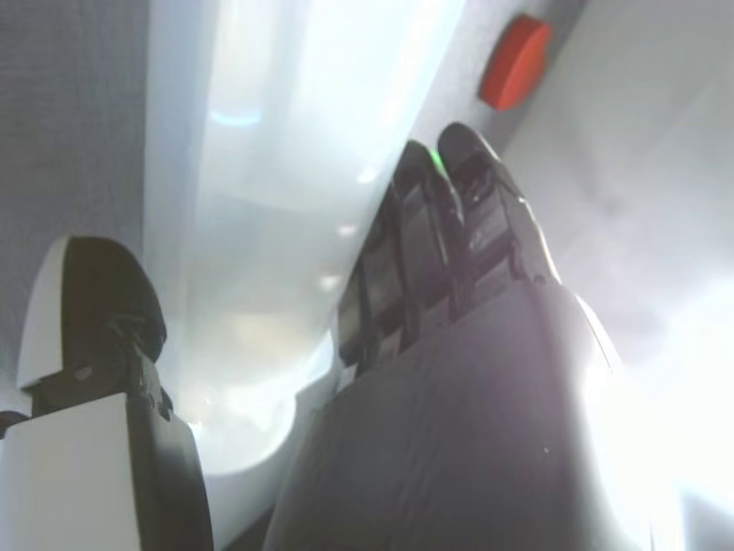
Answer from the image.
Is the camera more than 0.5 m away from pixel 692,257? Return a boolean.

False

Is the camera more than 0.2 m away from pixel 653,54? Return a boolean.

True

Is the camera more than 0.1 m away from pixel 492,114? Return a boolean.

True

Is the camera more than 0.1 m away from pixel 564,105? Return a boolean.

True

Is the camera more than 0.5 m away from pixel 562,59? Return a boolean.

False

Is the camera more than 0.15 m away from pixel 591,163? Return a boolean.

True

